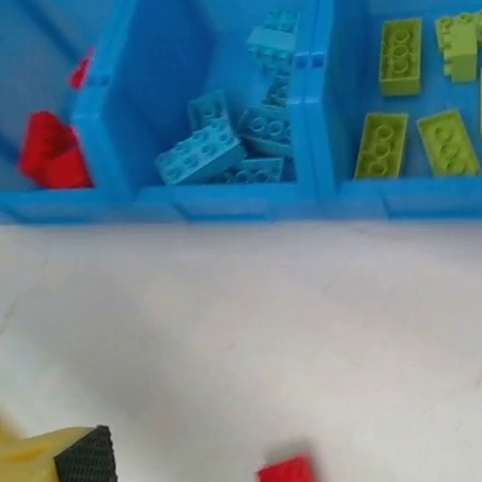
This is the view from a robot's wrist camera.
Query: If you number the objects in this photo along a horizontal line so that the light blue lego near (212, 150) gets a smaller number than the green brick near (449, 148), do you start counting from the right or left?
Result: left
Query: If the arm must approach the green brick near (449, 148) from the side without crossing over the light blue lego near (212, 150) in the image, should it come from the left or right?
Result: right
